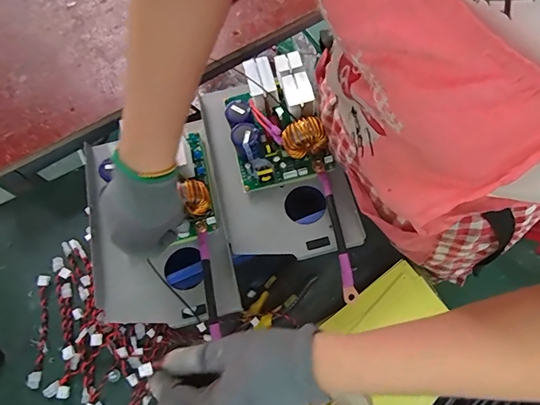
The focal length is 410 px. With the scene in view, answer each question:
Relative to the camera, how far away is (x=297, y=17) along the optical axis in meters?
0.671

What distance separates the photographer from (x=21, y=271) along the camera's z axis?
0.631m

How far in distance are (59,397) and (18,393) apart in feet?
0.181

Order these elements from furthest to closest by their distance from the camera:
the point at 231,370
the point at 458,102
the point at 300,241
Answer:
the point at 300,241, the point at 231,370, the point at 458,102

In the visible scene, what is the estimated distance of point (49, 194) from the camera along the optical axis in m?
0.670

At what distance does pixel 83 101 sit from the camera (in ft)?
2.133

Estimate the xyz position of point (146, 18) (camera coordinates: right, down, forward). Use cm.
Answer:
(-9.9, -14.9, 33.5)

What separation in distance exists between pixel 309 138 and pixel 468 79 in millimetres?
307

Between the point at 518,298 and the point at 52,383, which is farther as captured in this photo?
the point at 52,383

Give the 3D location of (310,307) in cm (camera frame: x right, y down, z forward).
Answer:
(5.6, 14.2, 54.8)

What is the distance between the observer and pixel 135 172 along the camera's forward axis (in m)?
0.378

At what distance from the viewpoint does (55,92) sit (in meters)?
0.664

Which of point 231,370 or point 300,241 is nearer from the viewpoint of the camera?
point 231,370

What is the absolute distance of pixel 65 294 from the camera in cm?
59.6

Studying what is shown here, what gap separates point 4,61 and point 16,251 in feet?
1.035

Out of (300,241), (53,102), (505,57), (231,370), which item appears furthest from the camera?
(53,102)

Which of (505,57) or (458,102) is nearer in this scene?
(505,57)

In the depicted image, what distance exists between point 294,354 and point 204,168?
0.315 m

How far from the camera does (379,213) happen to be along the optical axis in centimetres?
46.7

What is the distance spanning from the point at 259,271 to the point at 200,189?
0.532 ft

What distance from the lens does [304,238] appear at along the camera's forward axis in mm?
507

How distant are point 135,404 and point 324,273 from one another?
297 mm

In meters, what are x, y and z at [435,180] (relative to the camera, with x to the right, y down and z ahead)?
(0.107, -0.014, 0.255)
